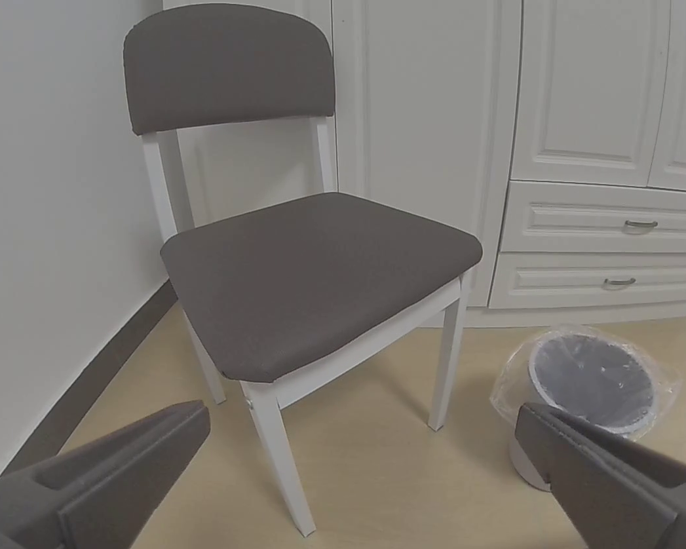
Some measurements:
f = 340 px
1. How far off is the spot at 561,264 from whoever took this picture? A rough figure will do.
Looks like 80cm.
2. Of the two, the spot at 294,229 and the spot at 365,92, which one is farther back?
The spot at 365,92 sits farther back.
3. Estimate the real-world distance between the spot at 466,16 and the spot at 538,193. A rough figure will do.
Just about 43cm.
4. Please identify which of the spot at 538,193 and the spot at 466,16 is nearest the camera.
The spot at 466,16 sits closer.
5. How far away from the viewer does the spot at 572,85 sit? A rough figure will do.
Maybe 58cm.
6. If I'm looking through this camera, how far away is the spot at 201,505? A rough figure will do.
Approximately 55cm.
